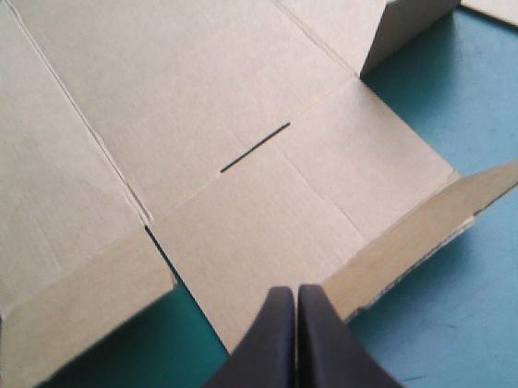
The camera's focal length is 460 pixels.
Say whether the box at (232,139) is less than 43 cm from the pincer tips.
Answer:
Yes
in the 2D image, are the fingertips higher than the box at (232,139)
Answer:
No
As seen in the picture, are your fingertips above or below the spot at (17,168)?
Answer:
Below
